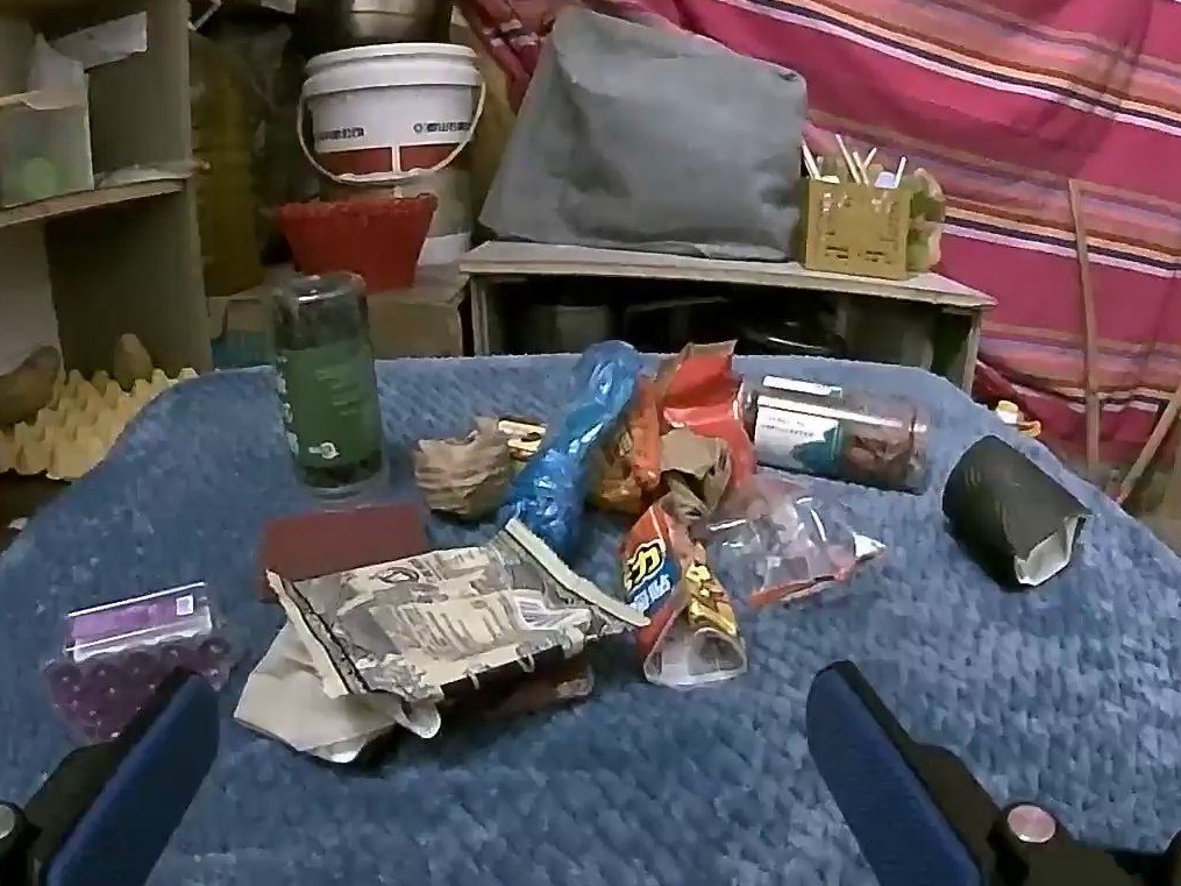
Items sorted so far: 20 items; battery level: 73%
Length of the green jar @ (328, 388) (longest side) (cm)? Approx. 12 cm
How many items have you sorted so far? I have sorted 20 items so far.
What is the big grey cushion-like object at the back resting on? A low wooden shelf.
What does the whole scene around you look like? You are facing a surface covered in a fluffy blue cloth, with crumpled packaging heaped in the middle and containers around it. Behind it are a white bucket, a red basket-like container, shelves and a yellow holder with sticks in it. A bright pink striped fabric hangs at the back right.
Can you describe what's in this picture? Assorted wrappers, packets and containers are scattered on a blue textured cloth, with your two gripper fingers at the bottom and a cluttered room behind.
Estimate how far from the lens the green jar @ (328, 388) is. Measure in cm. Approx. 38 cm
